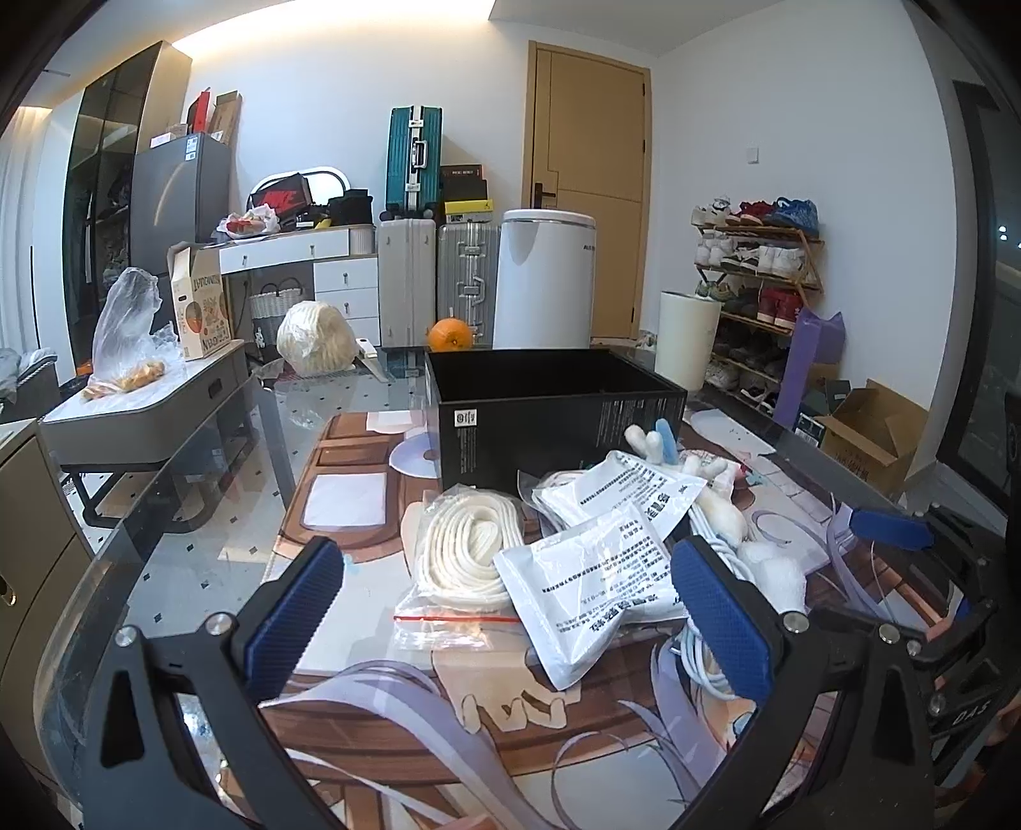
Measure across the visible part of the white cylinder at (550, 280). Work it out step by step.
Actual span: about 13.3 cm
Edges: (497, 277), (593, 283)
Span in pixels = sqrt((593 - 497)^2 + (283 - 277)^2) = 96 px
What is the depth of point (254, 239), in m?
1.554
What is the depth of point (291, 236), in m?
1.603
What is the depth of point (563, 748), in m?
0.111
